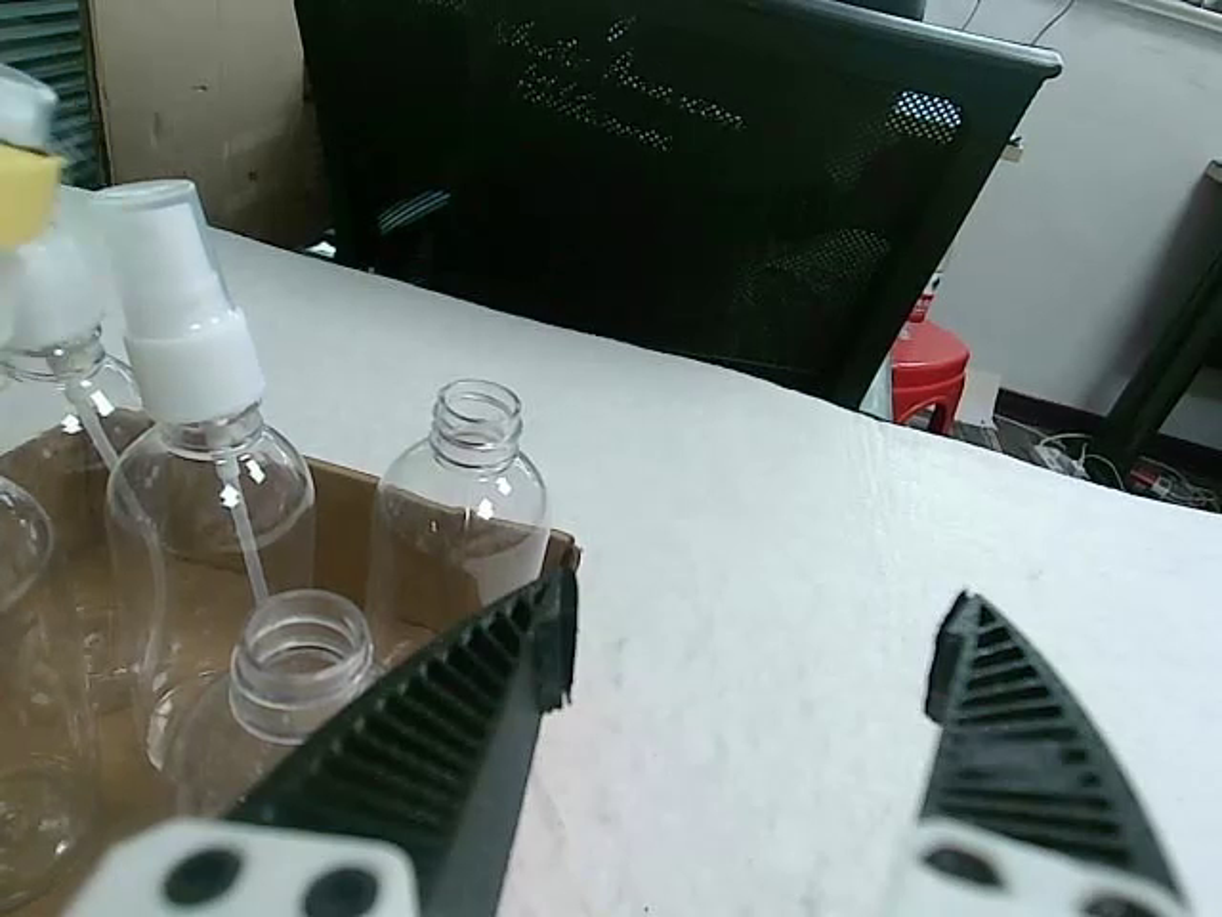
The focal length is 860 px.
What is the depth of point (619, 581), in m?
0.318
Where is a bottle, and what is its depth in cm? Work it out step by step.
Location: (461, 507)
Edge pixels: (374, 517), (548, 531)
Span in the image = sqrt((548 - 374)**2 + (531 - 517)**2) = 175 px
Real span ~ 4.0 cm
Depth = focal length * real span / span in the image = 860 * 4.0 / 175 = 19.7 cm
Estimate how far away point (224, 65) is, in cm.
115.7
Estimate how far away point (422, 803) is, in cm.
8.5
